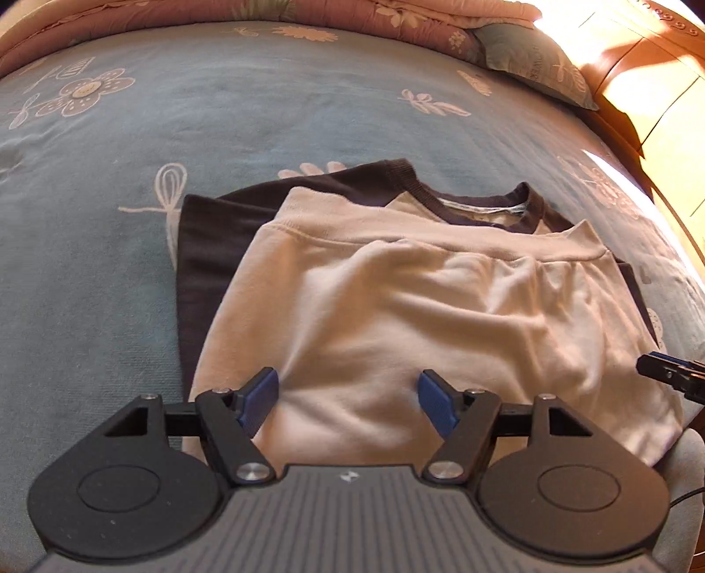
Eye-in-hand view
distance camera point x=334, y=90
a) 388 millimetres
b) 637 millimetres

a) 388 millimetres

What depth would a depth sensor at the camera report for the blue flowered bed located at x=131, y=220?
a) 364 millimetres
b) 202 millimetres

b) 202 millimetres

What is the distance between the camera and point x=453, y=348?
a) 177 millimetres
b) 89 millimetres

a) 177 millimetres

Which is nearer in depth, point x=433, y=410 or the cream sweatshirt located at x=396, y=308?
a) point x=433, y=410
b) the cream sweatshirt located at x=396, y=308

a) point x=433, y=410

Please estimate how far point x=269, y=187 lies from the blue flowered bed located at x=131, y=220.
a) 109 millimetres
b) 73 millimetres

a) 109 millimetres

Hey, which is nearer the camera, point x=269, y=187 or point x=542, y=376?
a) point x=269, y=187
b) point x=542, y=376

b) point x=542, y=376

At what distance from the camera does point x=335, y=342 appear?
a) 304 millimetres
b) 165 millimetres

b) 165 millimetres

